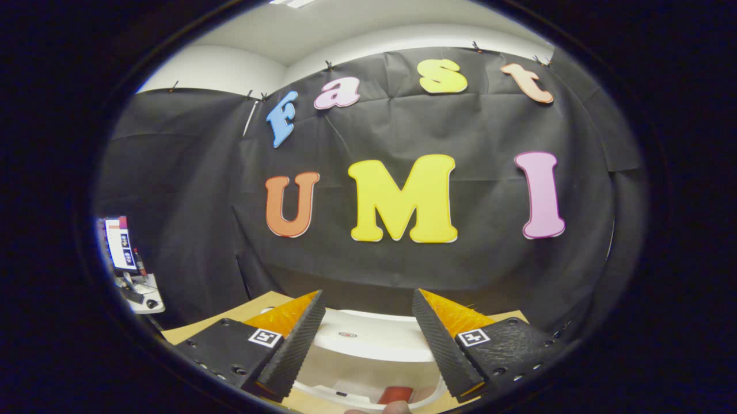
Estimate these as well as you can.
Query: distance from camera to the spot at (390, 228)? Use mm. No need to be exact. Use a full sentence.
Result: The depth at the spot at (390, 228) is 595 mm.
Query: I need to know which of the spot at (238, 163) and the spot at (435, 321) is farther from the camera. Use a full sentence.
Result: Between the spot at (238, 163) and the spot at (435, 321), the one lying at greater depth is the spot at (238, 163).
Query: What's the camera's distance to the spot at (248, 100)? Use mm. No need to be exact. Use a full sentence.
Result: Seen from the camera, the spot at (248, 100) lies at a depth of 855 mm.
